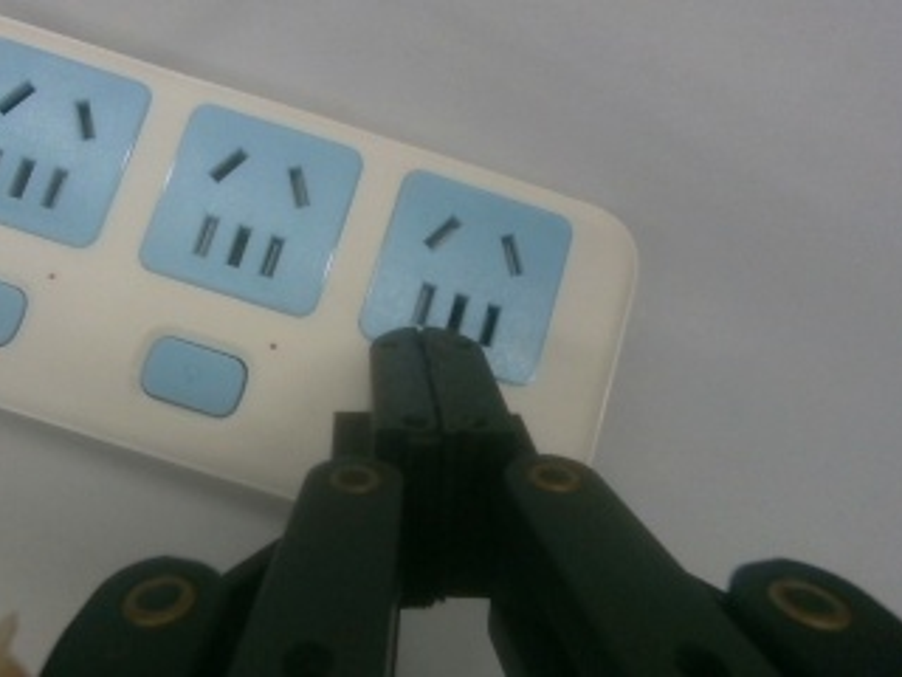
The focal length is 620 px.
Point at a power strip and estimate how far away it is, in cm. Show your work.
Pixel: (85, 238)
Edges: (127, 444), (236, 94)
Span in the image = sqrt((236 - 127)^2 + (444 - 94)^2) = 367 px
Physical span ≈ 6.8 cm
Distance = focal length * physical span / span in the image = 620 * 6.8 / 367 = 11.5 cm
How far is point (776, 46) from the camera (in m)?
0.16
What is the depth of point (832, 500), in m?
0.14
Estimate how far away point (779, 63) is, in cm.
15.7
